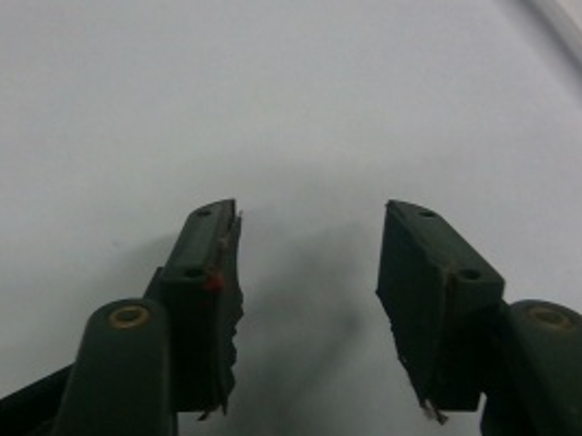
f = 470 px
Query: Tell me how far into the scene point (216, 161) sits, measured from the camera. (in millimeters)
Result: 135 mm
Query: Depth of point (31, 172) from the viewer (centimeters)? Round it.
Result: 13 cm
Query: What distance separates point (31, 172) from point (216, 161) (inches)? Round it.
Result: 2 in
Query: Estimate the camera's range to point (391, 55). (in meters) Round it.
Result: 0.16 m
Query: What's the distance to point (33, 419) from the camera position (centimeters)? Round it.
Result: 6 cm
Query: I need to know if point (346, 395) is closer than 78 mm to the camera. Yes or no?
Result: no
